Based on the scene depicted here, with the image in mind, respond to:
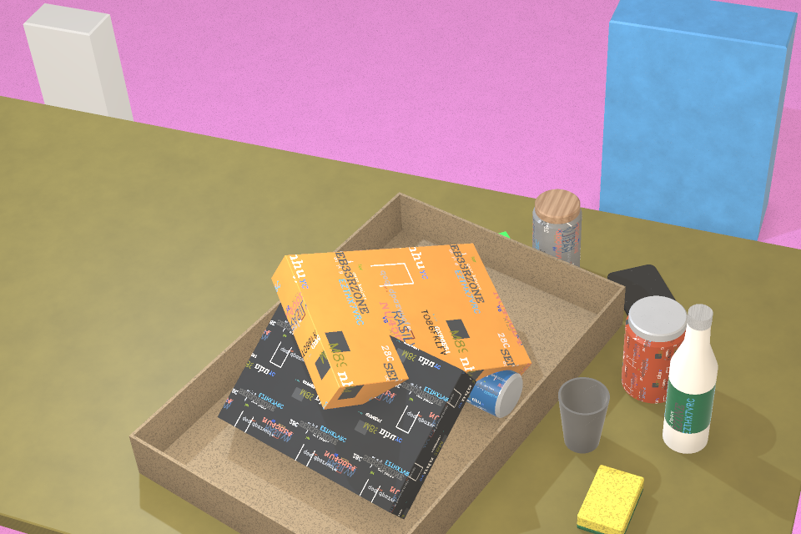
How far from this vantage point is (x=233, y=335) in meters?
2.063

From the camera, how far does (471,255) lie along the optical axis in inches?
78.01

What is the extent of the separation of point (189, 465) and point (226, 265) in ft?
1.333

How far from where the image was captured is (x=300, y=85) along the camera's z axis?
4011 millimetres

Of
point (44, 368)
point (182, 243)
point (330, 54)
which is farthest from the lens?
point (330, 54)

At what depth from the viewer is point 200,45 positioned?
419.8 centimetres

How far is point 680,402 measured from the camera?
5.873ft

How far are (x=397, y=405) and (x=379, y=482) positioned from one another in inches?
4.00

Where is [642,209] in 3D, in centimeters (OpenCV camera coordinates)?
(60.2, -14.2, 346.6)

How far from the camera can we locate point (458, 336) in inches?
73.81

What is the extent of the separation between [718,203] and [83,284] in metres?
1.752

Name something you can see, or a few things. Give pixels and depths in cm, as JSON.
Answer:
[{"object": "sponge", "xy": [610, 501], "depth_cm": 176.4}]

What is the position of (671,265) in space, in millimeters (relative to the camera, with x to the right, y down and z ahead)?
(412, -2, 2124)

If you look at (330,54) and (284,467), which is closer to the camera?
(284,467)

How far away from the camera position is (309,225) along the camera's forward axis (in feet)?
7.351

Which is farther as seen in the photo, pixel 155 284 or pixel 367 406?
pixel 155 284

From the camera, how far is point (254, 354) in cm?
188.8

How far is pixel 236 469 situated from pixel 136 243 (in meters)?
0.519
